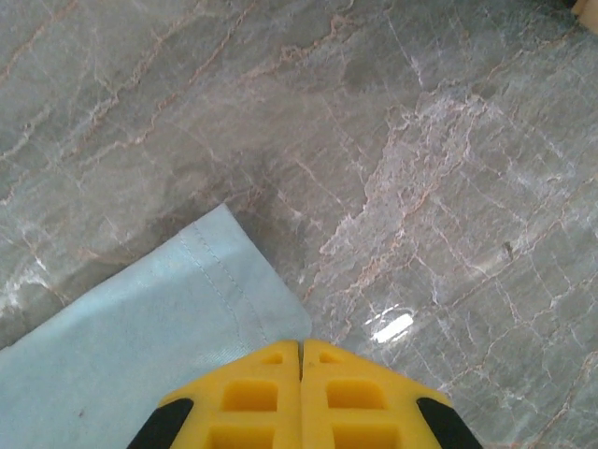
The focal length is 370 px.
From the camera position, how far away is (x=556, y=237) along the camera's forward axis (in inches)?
6.77

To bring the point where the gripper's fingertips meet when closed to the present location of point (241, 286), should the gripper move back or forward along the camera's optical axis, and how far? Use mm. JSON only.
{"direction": "forward", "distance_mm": 48}

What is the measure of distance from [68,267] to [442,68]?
0.561 feet

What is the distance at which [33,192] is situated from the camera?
13.5 centimetres

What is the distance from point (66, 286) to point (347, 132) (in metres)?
0.126

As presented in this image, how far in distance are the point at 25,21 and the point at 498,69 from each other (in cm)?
18.5

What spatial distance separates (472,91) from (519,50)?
0.028 m

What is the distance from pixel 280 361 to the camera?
3.15 inches

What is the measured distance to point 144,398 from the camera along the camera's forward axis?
13.9cm

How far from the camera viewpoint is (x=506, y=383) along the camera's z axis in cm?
17.8

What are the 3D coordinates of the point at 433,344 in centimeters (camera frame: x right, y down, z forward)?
(6.0, 5.7, 16.9)

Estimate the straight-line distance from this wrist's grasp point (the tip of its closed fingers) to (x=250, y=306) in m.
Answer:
0.052

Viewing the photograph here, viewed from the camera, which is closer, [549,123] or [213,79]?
[213,79]

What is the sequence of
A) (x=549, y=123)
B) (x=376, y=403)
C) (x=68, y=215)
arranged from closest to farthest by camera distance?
(x=376, y=403) < (x=68, y=215) < (x=549, y=123)

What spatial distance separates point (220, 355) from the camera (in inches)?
5.50

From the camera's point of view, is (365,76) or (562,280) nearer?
(365,76)

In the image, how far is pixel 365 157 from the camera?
0.502 ft

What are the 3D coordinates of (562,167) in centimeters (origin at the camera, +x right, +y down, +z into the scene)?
(12.0, -2.5, 16.8)

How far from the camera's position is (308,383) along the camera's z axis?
6.8 cm

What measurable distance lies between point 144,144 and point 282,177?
0.054m

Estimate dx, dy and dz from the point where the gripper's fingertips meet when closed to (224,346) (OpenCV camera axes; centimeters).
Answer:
(-3.0, 1.3, 4.6)

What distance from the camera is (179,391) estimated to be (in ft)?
0.218

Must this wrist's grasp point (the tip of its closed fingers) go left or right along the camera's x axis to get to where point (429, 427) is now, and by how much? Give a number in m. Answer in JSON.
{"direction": "right", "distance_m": 0.019}

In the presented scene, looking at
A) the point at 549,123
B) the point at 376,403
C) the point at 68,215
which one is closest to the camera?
the point at 376,403

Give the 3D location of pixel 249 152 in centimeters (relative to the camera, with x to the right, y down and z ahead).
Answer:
(-2.1, -2.8, 14.5)

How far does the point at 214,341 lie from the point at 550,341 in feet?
0.532

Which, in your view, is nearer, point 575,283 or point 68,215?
point 68,215
